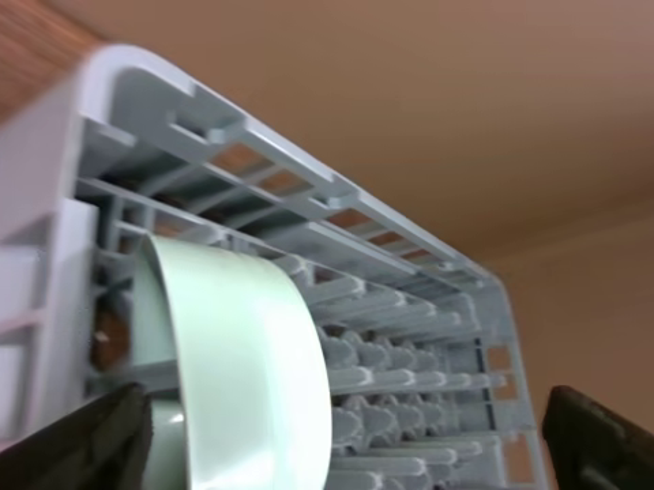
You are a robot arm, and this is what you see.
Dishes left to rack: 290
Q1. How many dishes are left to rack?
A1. 290 dishes

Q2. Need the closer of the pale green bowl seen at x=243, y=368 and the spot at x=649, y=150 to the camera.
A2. The pale green bowl seen at x=243, y=368.

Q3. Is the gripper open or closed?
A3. It is open

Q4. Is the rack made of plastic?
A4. Yes, it looks like grey plastic.

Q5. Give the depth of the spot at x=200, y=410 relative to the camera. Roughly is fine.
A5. 109 millimetres.

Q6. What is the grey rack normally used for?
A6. Holding dishes to dry

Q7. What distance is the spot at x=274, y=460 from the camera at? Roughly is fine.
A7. 117 millimetres.

